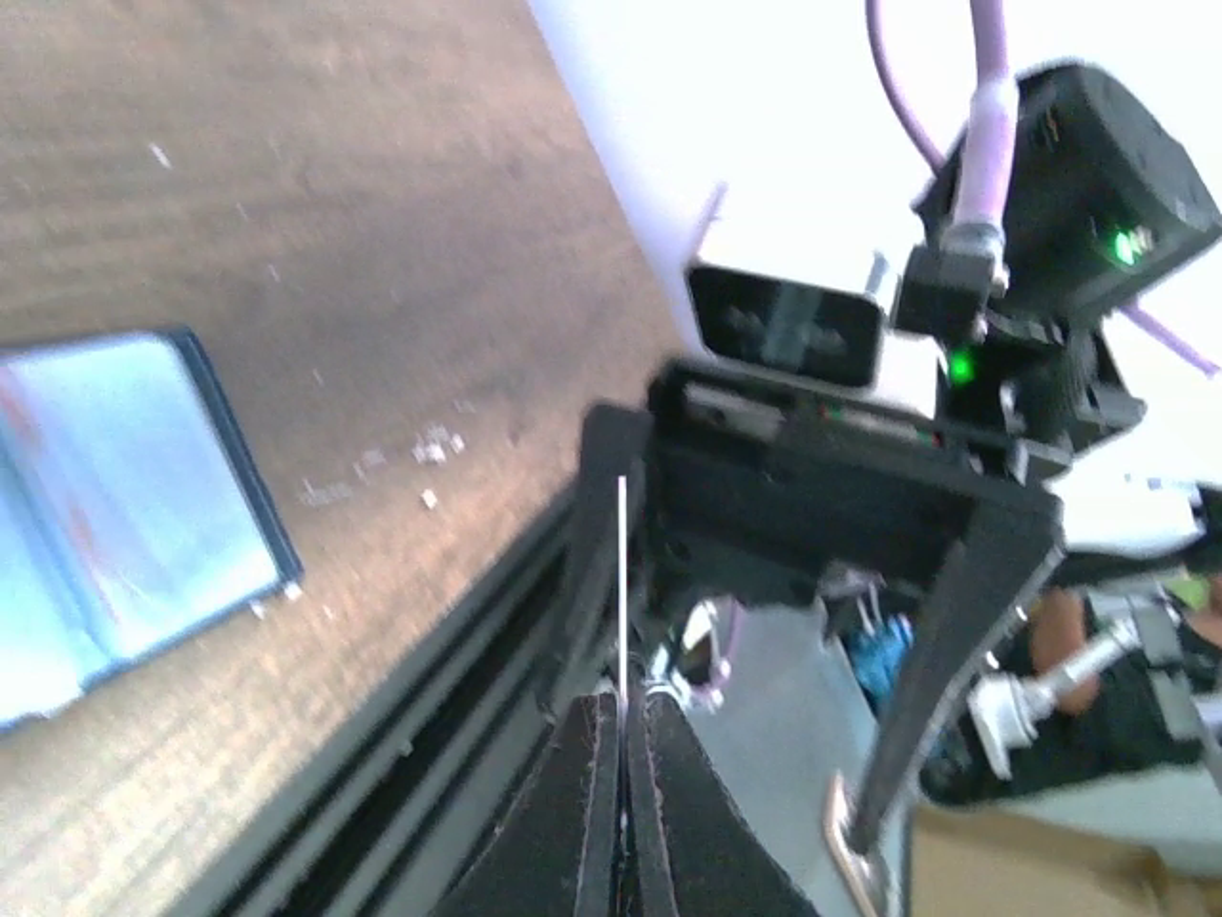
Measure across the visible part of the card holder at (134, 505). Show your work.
Real size ≈ 11.0 cm
Edges: (149, 333), (149, 656)
Apparent size = 656 − 333 = 323 px
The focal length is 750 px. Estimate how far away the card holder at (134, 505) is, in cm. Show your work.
Distance from the camera = focal length × real size ÷ apparent size = 750 × 11.0 ÷ 323 = 25.5 cm
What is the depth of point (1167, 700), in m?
0.765
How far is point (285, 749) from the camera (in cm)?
26.8
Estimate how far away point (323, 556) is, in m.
0.305
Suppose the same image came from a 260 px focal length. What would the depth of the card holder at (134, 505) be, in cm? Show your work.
Distance from the camera = focal length × real size ÷ apparent size = 260 × 11.0 ÷ 323 = 8.9 cm
